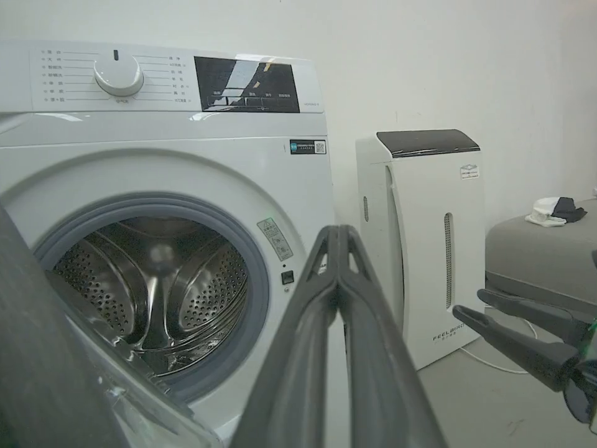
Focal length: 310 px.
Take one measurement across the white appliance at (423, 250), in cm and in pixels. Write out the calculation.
True span ≈ 74.5 cm
Edges: (417, 131), (430, 362)
Span in the image = √((430 − 417)² + (362 − 131)²) = 231 px
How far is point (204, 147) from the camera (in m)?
0.447
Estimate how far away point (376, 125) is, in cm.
116.9
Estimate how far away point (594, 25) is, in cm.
176.3
